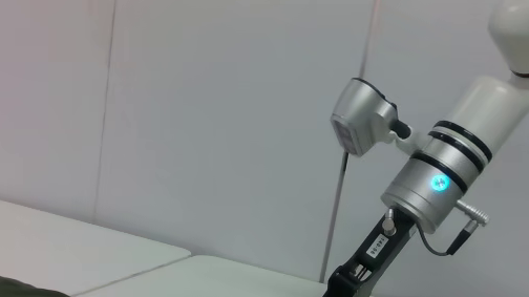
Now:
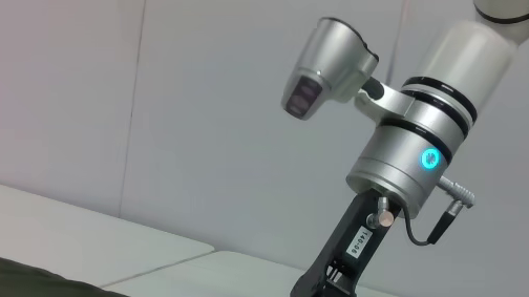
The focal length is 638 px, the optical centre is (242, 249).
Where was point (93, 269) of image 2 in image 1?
[68, 277]
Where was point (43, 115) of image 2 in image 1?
[14, 122]
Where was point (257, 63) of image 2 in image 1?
[230, 65]
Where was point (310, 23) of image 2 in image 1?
[281, 24]
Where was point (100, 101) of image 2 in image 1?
[71, 106]
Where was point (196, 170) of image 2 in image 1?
[171, 174]
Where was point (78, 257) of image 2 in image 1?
[52, 266]
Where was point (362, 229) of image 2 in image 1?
moved
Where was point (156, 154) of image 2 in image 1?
[130, 159]
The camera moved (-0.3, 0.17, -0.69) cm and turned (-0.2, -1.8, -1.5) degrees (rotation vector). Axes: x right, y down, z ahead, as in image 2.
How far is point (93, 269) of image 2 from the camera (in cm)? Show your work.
In image 1: (68, 277)
Lens distortion: small
With the camera's turn undone = (68, 277) rotated by (0.2, 1.8, 1.5) degrees = (89, 270)
Disparity in x = 89 - 93 = -4 px, too small to triangulate
Depth ≈ 70.0 cm
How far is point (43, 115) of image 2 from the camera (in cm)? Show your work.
In image 1: (14, 122)
Lens distortion: small
With the camera's turn undone = (14, 122) rotated by (0.2, 1.8, 1.5) degrees = (40, 115)
Disparity in x = 40 - 43 = -3 px, too small to triangulate
Depth ≈ 96.4 cm
